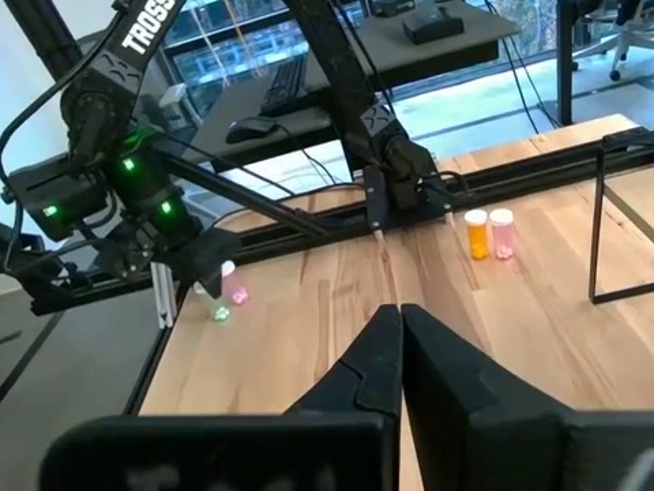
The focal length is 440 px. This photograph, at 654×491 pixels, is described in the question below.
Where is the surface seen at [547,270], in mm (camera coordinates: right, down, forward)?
(257, 29, 496)

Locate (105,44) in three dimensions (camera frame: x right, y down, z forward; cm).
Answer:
(-19.7, -18.0, 41.0)

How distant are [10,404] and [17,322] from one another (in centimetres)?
68.7

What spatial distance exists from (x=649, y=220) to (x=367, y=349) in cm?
32.9

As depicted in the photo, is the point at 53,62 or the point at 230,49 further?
the point at 230,49

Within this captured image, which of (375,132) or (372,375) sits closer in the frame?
(372,375)

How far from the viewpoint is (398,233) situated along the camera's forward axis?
64.6 cm

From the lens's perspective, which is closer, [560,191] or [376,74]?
[560,191]

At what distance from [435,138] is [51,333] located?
2408mm

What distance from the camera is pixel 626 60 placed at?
9.379 ft

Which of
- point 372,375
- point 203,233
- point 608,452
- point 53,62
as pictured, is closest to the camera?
point 608,452

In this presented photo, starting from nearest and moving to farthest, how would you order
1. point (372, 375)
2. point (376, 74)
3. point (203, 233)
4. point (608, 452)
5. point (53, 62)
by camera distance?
1. point (608, 452)
2. point (372, 375)
3. point (203, 233)
4. point (53, 62)
5. point (376, 74)

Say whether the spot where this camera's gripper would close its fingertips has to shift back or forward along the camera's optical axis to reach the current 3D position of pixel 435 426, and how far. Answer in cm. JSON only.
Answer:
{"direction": "back", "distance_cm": 3.7}

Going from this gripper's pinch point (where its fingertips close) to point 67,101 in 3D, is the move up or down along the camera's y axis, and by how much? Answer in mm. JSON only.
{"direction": "up", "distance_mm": 146}

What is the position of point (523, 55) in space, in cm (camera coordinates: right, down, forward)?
(147.1, -142.0, 317.4)

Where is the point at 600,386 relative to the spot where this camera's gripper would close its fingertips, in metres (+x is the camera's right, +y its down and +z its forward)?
(0.220, 0.106, 0.260)

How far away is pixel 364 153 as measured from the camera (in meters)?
0.616

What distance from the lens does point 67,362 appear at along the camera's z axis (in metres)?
2.092

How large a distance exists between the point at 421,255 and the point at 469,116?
261.2cm

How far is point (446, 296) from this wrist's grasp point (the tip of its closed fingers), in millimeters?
427

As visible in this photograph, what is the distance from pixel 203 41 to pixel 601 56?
9.462 feet

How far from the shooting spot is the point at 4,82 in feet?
8.600

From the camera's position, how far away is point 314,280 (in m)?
0.617

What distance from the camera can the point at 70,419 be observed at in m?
1.789

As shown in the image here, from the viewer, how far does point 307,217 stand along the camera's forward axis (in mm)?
670

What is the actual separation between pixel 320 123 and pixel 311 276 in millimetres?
467

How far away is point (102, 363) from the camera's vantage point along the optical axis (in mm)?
2005
